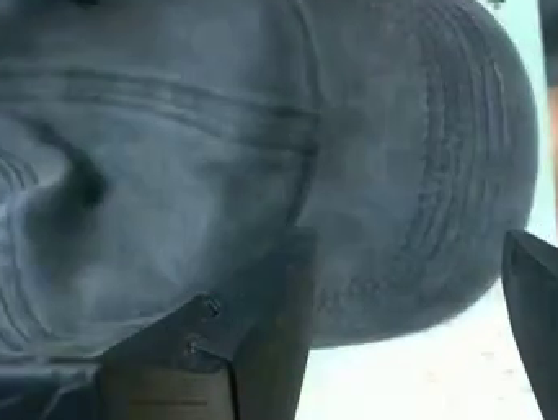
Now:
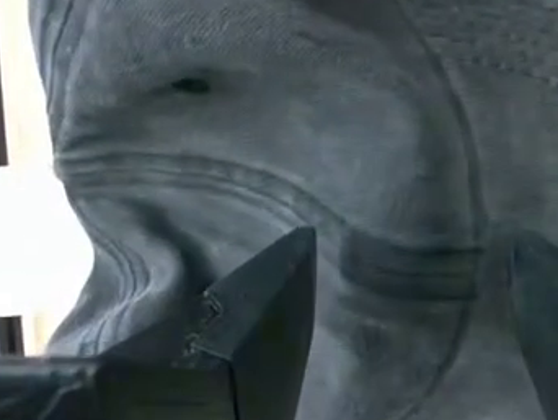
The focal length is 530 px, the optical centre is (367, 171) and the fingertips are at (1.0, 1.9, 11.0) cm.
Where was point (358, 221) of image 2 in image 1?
[222, 97]
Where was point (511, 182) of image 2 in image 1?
[340, 73]
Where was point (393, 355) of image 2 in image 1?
[250, 195]
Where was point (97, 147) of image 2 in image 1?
out of view
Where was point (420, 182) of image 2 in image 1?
[270, 66]
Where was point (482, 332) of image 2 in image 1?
[323, 186]
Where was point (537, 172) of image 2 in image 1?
[360, 66]
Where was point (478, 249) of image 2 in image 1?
[317, 117]
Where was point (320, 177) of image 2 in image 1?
[196, 71]
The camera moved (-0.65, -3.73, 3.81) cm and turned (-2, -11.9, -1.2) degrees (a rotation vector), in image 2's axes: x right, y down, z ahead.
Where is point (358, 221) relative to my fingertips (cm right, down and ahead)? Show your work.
In image 1: (222, 97)
Lens distortion: small
With the camera's turn undone = (222, 97) rotated by (2, 11.9, 1.2) degrees = (337, 79)
Shift in y = 79 - 221 = -142 px
Pixels from centre = 79 - 171 = -92 px
Depth = (focal length × move down - pixels from centre × move ahead) / shift = (530 × (-3.73) - (-92) × 3.81) / (-142) = (-1976.9 - (-350.52)) / (-142) = -1626.38 / (-142) = 11.5 cm
Right of the camera = (x - centre x) × depth / focal length = (358 - 367) × 11.5 / 530 = -0.2 cm
Down from the camera = (y - centre y) × depth / focal length = (221 - 171) × 11.5 / 530 = 1.1 cm
Offset = (right, down, depth) - fingertips = (-0.2, 1.1, 11.5) - (1.0, 1.9, 11.0) = (-1.2, -0.8, 0.5) cm
Would the fingertips close on that exact spot? maybe
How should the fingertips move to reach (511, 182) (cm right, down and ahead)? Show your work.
In image 1: (340, 73)
Lens distortion: small
With the camera's turn undone = (340, 73) rotated by (2, 11.9, 1.2) degrees = (453, 53)
Shift in y = 53 - 182 = -129 px
Pixels from centre = 53 - 171 = -118 px
Depth = (focal length × move down - pixels from centre × move ahead) / shift = (530 × (-3.73) - (-118) × 3.81) / (-129) = (-1976.9 - (-449.58)) / (-129) = -1527.32 / (-129) = 11.8 cm
Right of the camera = (x - centre x) × depth / focal length = (511 - 367) × 11.8 / 530 = 3.2 cm
Down from the camera = (y - centre y) × depth / focal length = (182 - 171) × 11.8 / 530 = 0.2 cm
Offset = (right, down, depth) - fingertips = (3.2, 0.2, 11.8) - (1.0, 1.9, 11.0) = (2.2, -1.7, 0.8) cm
Would the fingertips close on that exact spot? maybe
